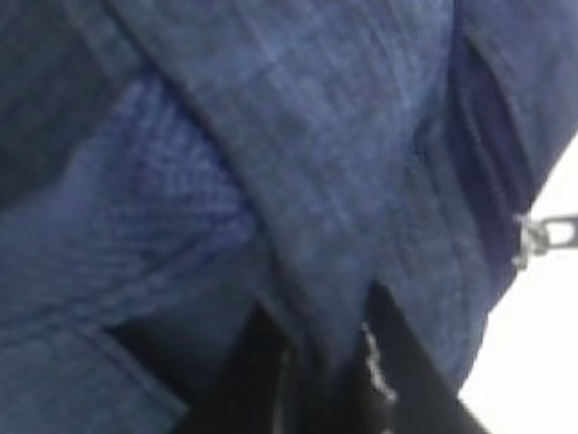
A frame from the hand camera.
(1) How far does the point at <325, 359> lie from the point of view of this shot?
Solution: Somewhere near 9.8 centimeters.
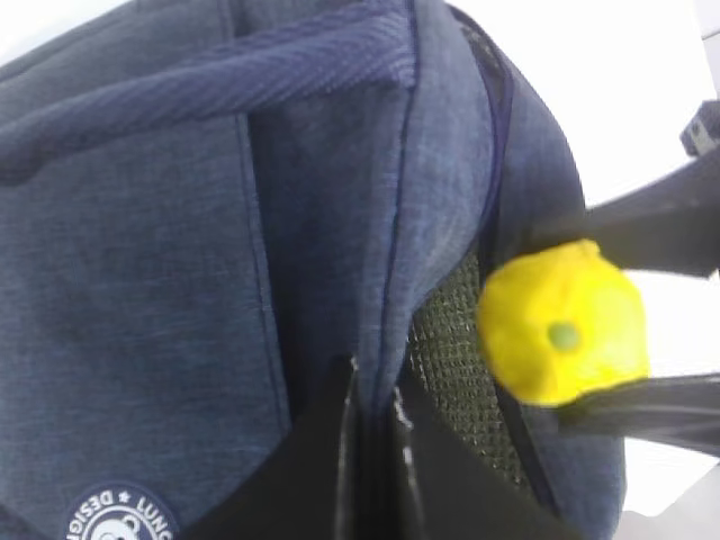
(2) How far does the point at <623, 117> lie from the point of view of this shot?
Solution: Somewhere near 40.7 centimeters.
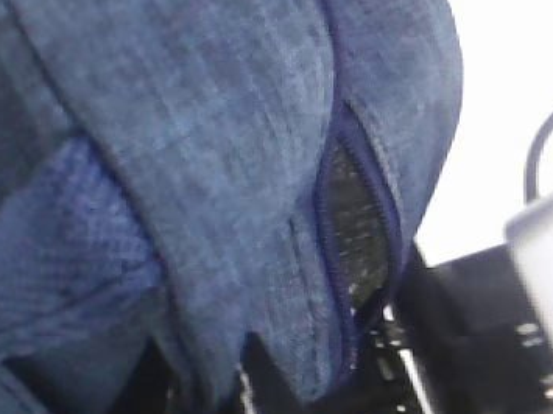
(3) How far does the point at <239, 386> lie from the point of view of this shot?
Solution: Somewhere near 9.7 centimeters.
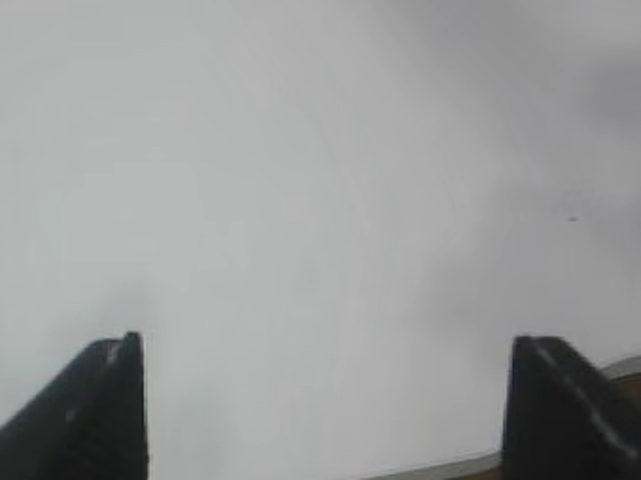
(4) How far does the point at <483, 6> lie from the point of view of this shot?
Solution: Somewhere near 33.5 centimeters.
